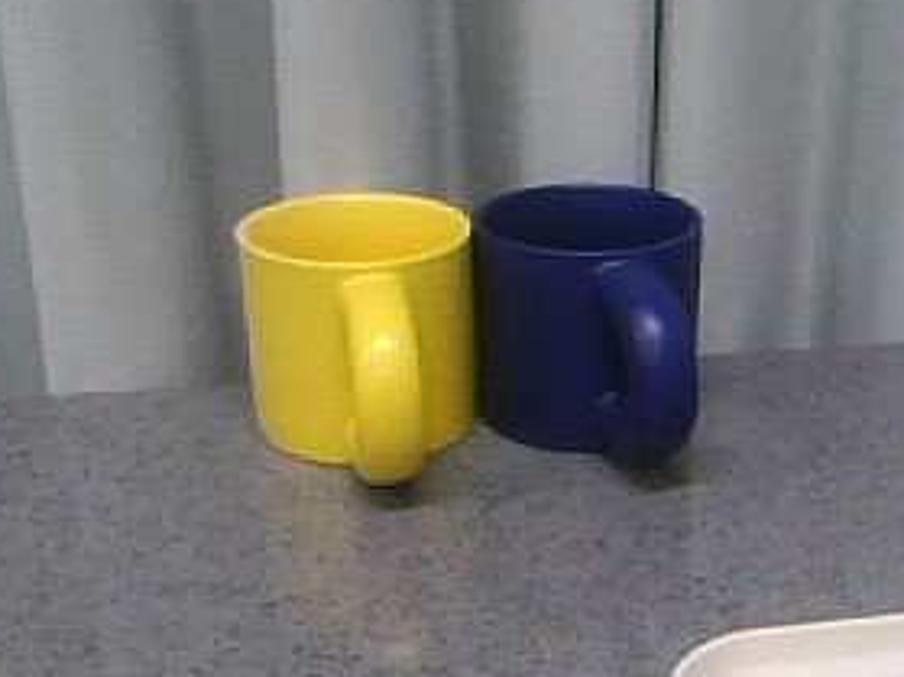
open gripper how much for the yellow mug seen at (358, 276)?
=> It measures about 8.4 centimeters.
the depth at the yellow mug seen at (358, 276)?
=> The depth is 56.2 centimeters.
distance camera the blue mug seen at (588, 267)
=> Around 57.1 centimeters.
